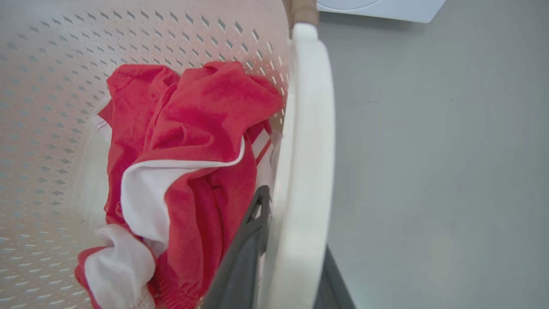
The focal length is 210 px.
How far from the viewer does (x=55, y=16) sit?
158mm

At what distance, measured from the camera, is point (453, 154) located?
21.5cm

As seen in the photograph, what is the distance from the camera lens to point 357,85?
0.791 ft

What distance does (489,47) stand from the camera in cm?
22.7

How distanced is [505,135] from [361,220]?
17.6cm

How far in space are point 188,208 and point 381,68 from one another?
9.94 inches

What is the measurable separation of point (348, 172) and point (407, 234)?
8.5 cm

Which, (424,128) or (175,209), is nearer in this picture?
(175,209)

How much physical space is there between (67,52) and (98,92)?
0.139ft

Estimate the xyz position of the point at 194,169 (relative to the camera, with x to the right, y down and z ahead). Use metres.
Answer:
(-0.046, 0.000, 0.124)

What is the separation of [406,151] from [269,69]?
16.8 cm

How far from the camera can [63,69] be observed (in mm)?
188

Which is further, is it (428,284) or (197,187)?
(428,284)

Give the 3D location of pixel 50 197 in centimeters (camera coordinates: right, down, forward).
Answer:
(-22.5, 2.7, 20.4)

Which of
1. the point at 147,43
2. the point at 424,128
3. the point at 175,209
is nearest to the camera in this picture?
the point at 175,209

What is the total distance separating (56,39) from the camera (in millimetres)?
170

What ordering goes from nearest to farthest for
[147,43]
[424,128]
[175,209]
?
[175,209] < [147,43] < [424,128]

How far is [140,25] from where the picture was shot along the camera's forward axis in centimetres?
16.9

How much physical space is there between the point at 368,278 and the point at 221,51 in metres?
0.249

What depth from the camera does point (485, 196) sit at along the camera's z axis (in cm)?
20.4

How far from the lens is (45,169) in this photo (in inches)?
7.88

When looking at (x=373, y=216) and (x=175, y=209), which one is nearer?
(x=175, y=209)

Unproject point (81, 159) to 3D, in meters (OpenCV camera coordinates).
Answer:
(-0.208, -0.011, 0.223)
